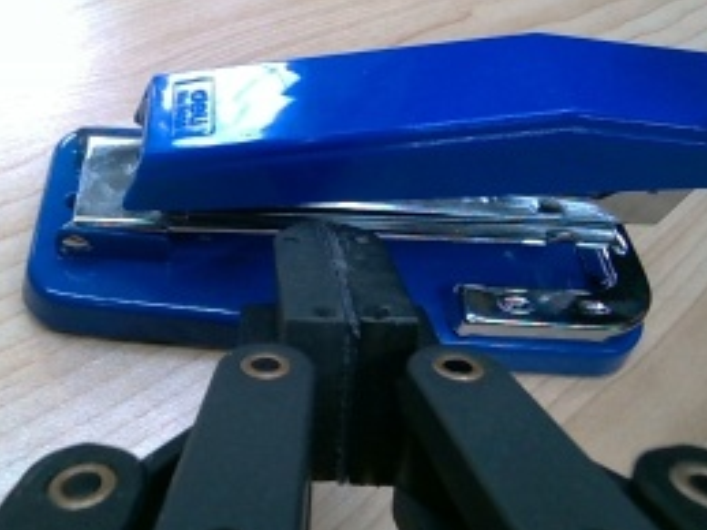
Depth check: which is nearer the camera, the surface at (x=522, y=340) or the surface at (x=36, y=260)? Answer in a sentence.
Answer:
That would be the surface at (x=36, y=260).
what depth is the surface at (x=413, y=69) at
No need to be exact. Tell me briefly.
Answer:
Close to 106mm.
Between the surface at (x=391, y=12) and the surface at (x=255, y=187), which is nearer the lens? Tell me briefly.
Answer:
Looks like the surface at (x=255, y=187).
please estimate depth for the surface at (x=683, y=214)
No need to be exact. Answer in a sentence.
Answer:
The depth is 186mm.
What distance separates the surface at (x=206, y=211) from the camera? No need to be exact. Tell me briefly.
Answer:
109mm from the camera.
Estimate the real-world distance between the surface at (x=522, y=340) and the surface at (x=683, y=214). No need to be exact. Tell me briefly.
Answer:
About 88mm, straight-line.
